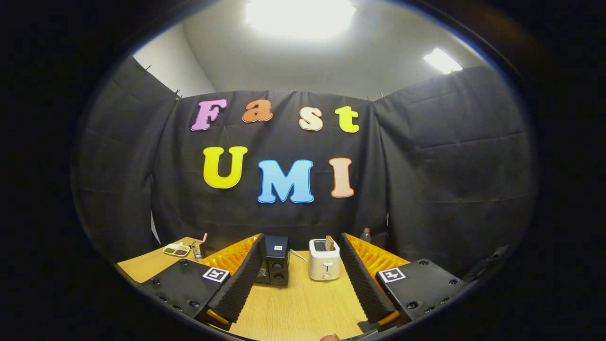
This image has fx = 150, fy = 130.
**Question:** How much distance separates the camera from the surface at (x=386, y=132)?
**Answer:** Roughly 101.5 cm

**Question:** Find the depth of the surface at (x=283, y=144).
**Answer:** Roughly 100.2 cm

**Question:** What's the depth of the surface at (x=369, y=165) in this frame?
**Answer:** Roughly 107.0 cm

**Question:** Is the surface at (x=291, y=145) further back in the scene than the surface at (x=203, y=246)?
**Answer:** Yes

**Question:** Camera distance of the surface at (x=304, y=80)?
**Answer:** Roughly 164.3 cm

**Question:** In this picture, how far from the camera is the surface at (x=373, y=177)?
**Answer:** Roughly 105.6 cm

